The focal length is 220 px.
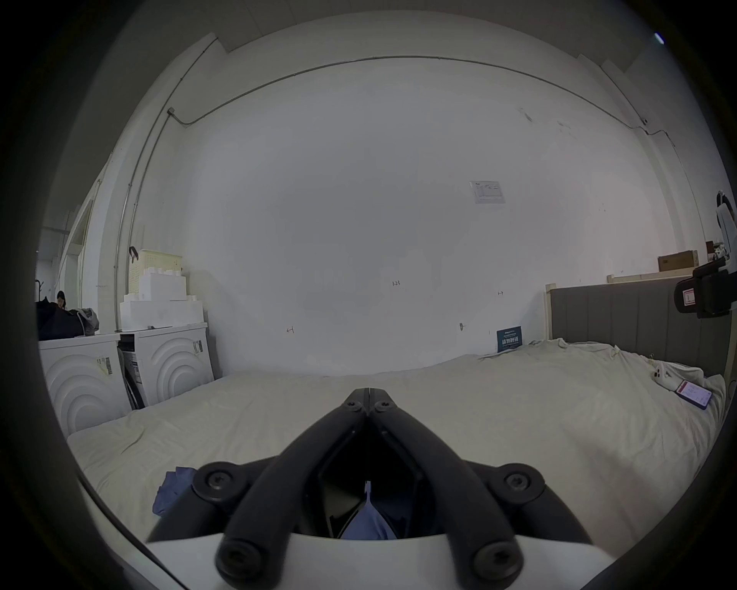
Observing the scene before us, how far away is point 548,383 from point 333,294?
1097 mm

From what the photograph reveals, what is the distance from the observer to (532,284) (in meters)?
1.11

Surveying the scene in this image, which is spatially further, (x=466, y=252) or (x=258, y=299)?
(x=258, y=299)

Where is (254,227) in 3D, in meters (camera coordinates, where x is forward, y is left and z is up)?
(1.273, 0.759, 0.455)

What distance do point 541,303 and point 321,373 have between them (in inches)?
56.02

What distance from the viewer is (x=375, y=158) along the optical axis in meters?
1.21

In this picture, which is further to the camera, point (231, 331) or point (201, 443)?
point (231, 331)

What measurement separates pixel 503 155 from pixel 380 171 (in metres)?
0.91

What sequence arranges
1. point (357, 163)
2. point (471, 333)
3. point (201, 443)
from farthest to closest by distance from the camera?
point (357, 163)
point (471, 333)
point (201, 443)

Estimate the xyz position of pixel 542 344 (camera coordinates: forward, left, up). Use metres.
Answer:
(0.933, -0.951, -0.268)

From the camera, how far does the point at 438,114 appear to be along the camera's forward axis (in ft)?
3.88

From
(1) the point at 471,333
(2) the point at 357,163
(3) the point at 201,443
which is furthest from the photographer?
(2) the point at 357,163

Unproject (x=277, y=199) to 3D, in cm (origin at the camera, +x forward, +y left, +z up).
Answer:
(126.3, 60.3, 62.9)

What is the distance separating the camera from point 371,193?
120.8 centimetres

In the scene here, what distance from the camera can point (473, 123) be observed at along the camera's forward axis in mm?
1160

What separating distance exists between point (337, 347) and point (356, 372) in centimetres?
17.7

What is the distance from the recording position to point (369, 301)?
3.904 feet

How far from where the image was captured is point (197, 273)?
4.310 feet

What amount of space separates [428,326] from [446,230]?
0.56 metres

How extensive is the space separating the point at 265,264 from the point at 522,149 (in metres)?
2.02

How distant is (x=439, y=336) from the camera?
1149 mm

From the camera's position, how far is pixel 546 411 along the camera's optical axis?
0.41 metres
